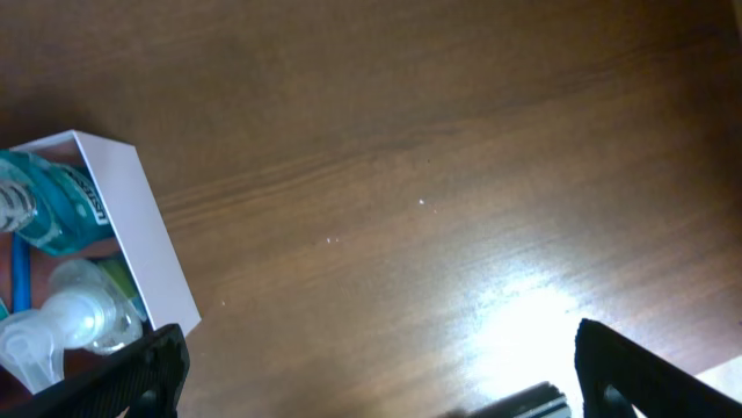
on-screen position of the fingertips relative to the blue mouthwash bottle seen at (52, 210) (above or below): Below.
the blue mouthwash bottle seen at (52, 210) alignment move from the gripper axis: Left 209 millimetres; down 33 millimetres.
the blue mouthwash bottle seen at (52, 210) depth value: 246 millimetres.
